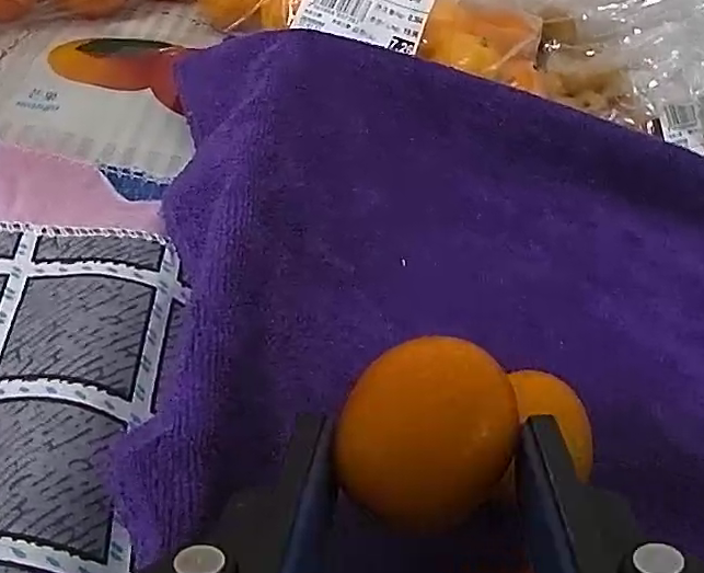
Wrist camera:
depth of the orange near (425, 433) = 4.2 inches
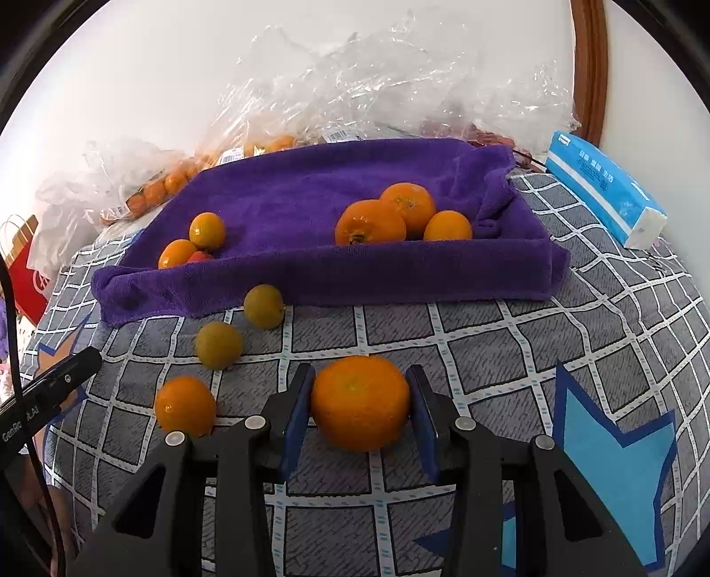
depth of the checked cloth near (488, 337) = 5.3 inches
